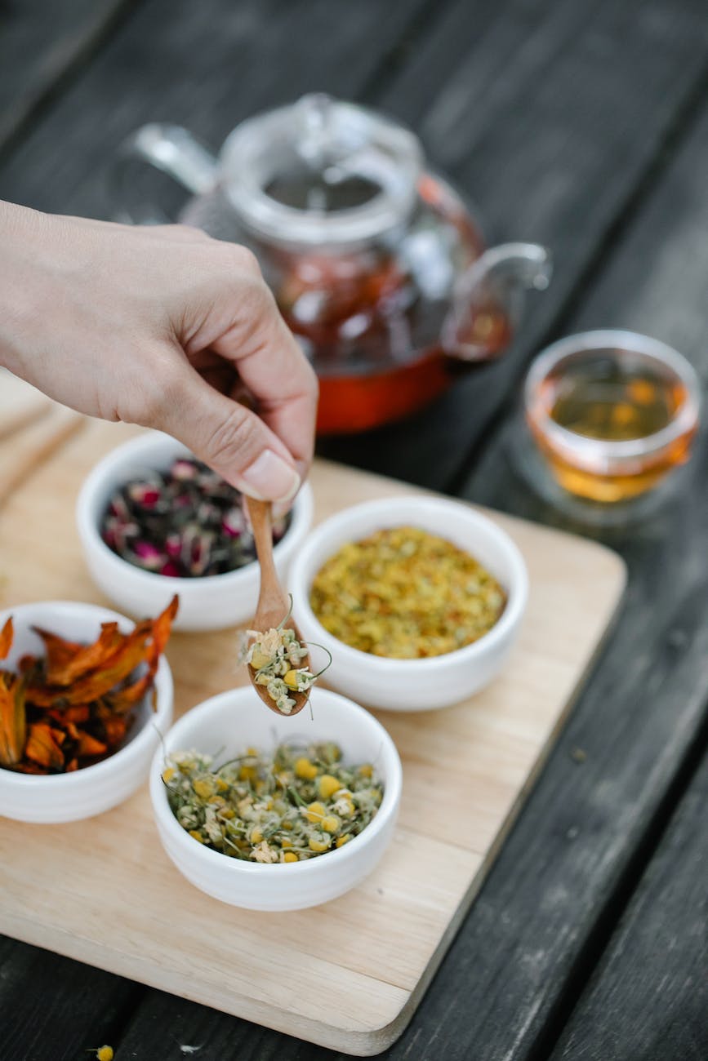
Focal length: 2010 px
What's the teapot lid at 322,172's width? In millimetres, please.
76 mm
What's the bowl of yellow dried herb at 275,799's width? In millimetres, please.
81 mm
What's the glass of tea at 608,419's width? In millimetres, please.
72 mm
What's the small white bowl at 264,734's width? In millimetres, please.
80 mm
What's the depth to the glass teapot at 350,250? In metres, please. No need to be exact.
0.76 m
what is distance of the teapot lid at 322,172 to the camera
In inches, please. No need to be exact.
31 in
